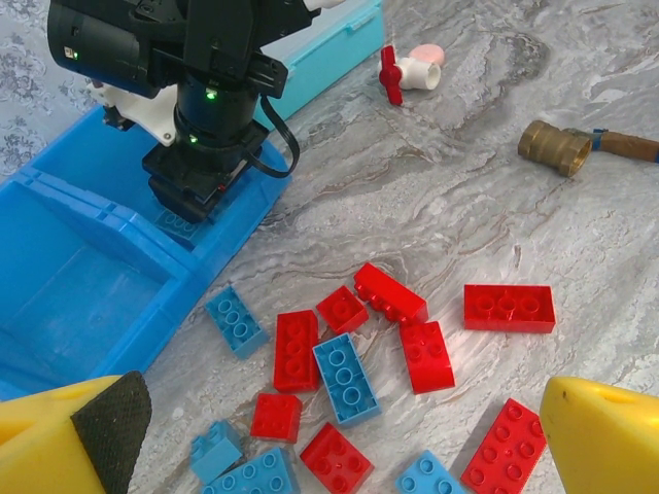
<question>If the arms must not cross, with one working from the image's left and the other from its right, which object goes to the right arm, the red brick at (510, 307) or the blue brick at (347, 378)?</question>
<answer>The red brick.</answer>
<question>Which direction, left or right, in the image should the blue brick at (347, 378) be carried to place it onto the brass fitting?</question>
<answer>Right.</answer>
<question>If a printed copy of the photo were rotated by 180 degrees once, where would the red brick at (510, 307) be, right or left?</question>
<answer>Left.</answer>
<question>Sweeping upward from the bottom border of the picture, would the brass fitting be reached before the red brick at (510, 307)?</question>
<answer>No.</answer>
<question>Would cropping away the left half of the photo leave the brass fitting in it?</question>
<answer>Yes.</answer>
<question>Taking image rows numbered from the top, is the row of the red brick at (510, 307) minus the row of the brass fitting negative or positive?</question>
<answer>Positive.</answer>
